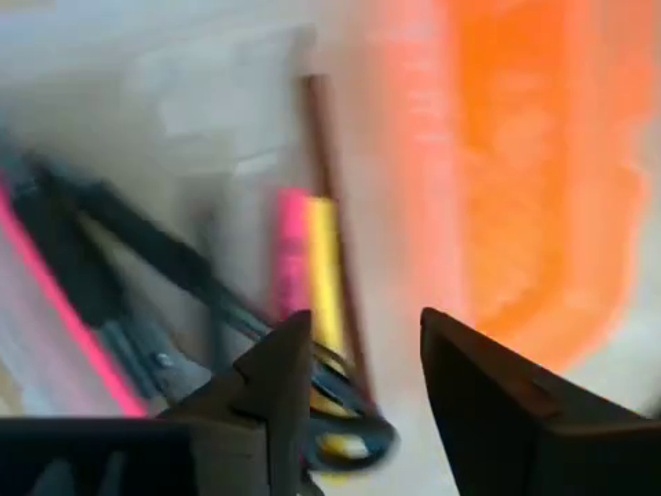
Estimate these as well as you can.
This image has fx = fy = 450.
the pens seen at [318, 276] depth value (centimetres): 16.7
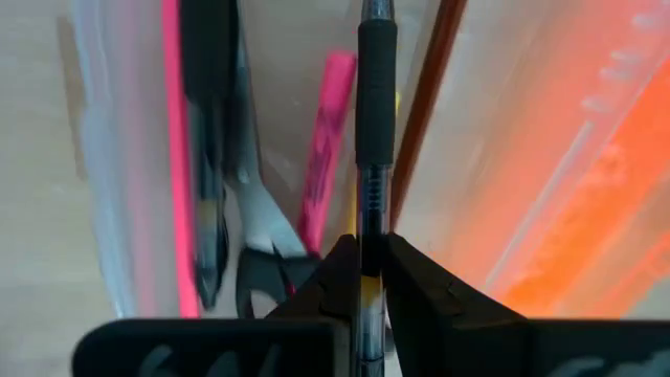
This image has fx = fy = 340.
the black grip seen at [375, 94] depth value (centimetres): 8.5
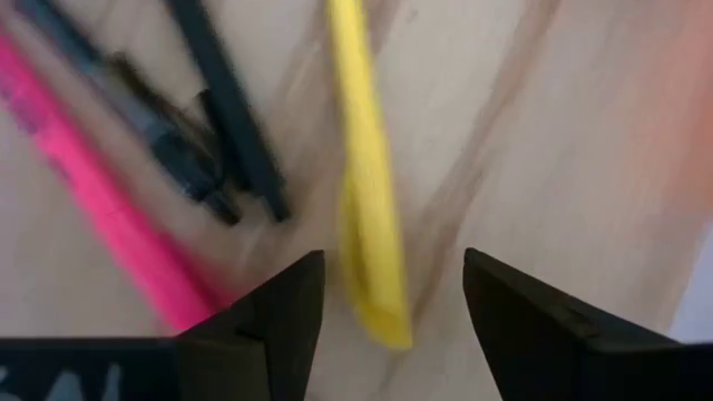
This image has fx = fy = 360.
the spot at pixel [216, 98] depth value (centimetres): 9.5
